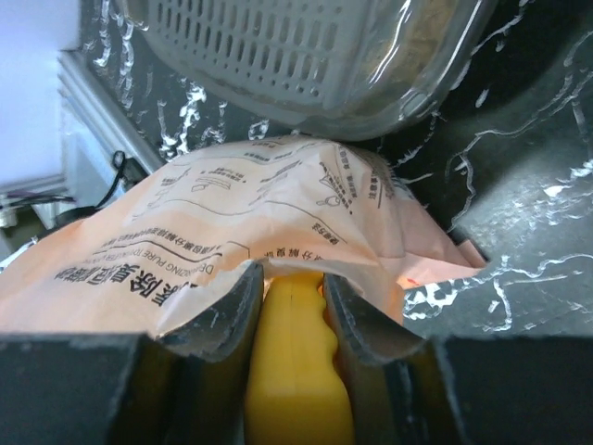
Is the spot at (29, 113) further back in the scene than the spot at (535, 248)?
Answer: yes
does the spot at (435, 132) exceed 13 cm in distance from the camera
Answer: yes
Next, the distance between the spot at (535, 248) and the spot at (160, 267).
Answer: ~21.9 cm
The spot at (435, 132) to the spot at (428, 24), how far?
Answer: ~10.9 cm
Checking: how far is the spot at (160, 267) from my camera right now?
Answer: ~17.8 cm
